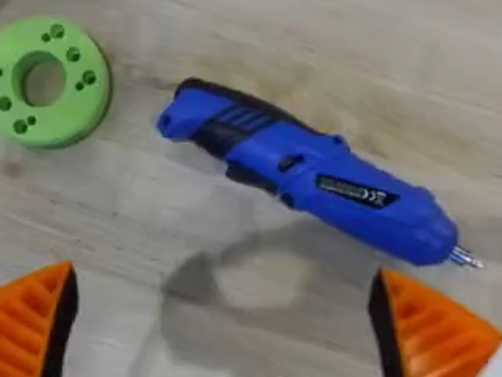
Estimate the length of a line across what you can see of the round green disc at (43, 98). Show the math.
True span ≈ 8.7 cm
Endpoints: (43, 17), (43, 147)
Span in pixels = 147 − 17 = 130 px
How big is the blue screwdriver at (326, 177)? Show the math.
True span ≈ 19.7 cm
Endpoints: (171, 103), (456, 239)
Span in pixels = √((456 − 171)² + (239 − 103)²) = 316 px
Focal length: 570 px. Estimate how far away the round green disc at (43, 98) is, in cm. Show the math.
Depth = focal length × true span / span in pixels = 570 × 8.7 / 130 = 38.1 cm
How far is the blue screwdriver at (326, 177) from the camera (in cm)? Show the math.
Depth = focal length × true span / span in pixels = 570 × 19.7 / 316 = 35.5 cm
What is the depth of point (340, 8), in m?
0.395
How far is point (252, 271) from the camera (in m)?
0.397
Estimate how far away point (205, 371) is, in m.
0.398
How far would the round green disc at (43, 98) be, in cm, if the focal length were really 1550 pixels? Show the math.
Depth = focal length × true span / span in pixels = 1550 × 8.7 / 130 = 103.7 cm
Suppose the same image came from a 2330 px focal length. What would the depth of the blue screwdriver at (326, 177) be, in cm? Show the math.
Depth = focal length × true span / span in pixels = 2330 × 19.7 / 316 = 145.3 cm
